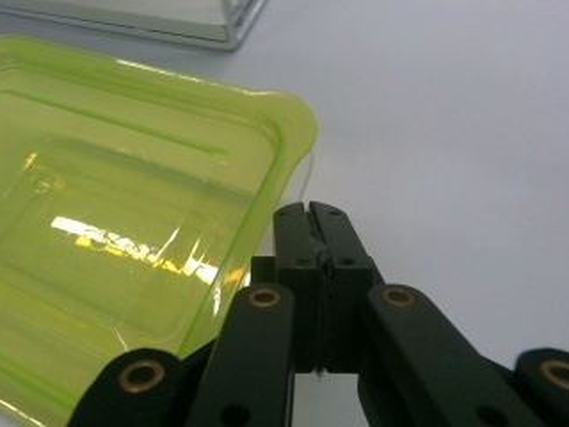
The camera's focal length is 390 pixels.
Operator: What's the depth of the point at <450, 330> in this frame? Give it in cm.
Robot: About 6 cm from the camera.
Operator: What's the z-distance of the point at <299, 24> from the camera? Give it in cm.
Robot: 22 cm from the camera.
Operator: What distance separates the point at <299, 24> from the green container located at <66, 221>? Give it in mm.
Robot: 163 mm or so.
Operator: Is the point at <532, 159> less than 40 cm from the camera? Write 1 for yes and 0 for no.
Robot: 1
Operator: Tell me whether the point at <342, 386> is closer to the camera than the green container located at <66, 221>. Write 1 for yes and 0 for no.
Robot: 1
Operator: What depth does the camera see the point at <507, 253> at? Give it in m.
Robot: Depth: 0.15 m.
